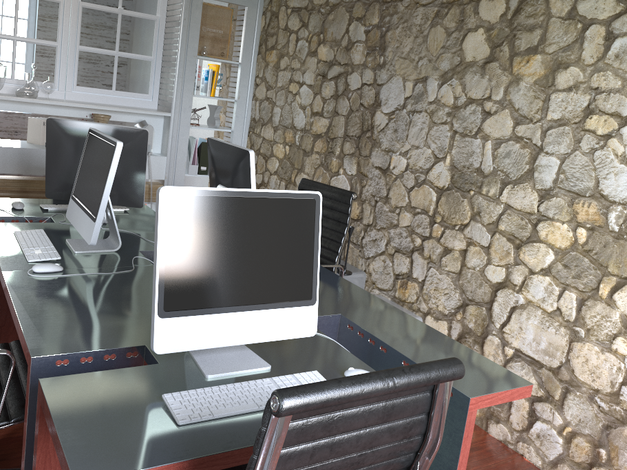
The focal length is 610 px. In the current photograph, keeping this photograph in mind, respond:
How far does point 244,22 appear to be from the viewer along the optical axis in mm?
4897

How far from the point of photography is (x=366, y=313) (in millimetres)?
2251

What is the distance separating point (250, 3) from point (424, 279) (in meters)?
2.82

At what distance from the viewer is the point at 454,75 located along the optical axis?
124 inches

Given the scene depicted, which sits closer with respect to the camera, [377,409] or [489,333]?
[377,409]

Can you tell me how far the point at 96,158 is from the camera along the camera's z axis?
248 cm

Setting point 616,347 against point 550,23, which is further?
point 550,23

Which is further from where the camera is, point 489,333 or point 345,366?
point 489,333

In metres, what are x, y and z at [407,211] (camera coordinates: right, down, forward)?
(0.53, -0.13, 3.49)

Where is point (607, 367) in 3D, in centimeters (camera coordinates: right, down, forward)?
(118, 53, 251)

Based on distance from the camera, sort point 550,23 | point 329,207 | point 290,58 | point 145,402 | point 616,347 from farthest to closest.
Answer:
point 290,58
point 329,207
point 550,23
point 616,347
point 145,402

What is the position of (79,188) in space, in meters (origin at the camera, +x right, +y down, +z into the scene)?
(-1.01, -0.20, 2.62)

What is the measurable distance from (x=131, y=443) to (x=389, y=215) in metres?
2.54

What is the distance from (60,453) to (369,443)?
617 millimetres

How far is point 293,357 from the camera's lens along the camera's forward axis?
180 centimetres

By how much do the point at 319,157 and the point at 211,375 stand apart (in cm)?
280

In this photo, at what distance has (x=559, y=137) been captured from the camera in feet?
8.71

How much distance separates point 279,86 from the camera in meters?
4.71

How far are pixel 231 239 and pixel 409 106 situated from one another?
7.00ft

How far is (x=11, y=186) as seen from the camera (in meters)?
4.27

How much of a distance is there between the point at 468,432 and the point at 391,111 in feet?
7.42

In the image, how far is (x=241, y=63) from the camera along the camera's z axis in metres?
4.95

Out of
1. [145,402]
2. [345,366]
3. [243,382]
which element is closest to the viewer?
[145,402]
